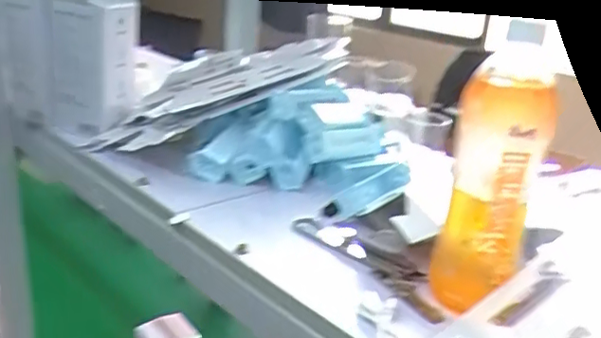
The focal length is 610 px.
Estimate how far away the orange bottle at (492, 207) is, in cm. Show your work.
Opposite edges: (509, 77), (466, 310)
Real size ≈ 16.1 cm
Apparent size = √((509 - 466)² + (310 - 77)²) = 237 px
Distance from the camera = focal length · real size / apparent size = 610 · 16.1 / 237 = 41.4 cm
